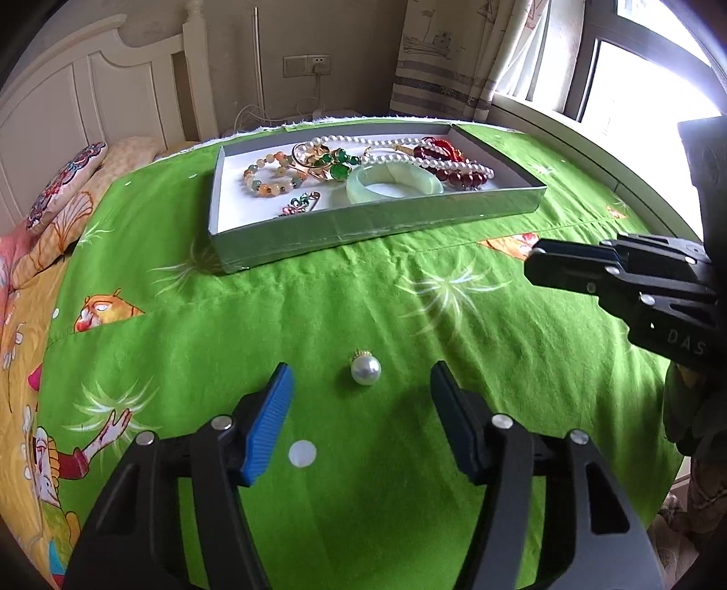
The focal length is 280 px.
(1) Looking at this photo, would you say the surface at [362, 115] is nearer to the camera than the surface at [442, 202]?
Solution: nope
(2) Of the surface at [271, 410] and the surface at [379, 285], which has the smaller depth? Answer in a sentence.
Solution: The surface at [271, 410] and the surface at [379, 285] differ in depth, and the closer of them is the surface at [271, 410].
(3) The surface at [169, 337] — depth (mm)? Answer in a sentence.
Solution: The surface at [169, 337] sits 131 millimeters from the camera.
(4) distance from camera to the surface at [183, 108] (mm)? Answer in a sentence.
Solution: Relative to the camera, the surface at [183, 108] sits at a depth of 647 millimeters.
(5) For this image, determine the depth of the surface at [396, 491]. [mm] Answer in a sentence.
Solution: From where the picture was taken, the surface at [396, 491] is about 96 millimeters away.
